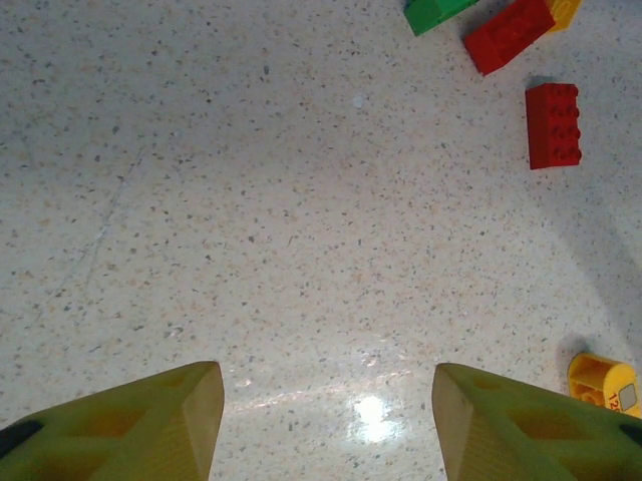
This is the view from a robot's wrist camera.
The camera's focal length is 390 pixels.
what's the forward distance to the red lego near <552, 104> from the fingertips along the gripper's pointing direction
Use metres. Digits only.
0.246
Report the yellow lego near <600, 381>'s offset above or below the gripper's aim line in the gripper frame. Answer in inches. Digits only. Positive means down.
6.6
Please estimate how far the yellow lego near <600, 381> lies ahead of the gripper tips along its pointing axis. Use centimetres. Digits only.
15.9
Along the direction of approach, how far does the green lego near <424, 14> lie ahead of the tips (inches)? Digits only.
9.2
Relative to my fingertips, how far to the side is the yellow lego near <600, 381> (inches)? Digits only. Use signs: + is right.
8.6
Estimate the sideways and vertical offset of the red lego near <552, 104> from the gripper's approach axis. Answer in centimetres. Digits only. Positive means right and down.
17.1, -3.1
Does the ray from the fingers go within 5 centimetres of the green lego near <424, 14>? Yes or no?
no
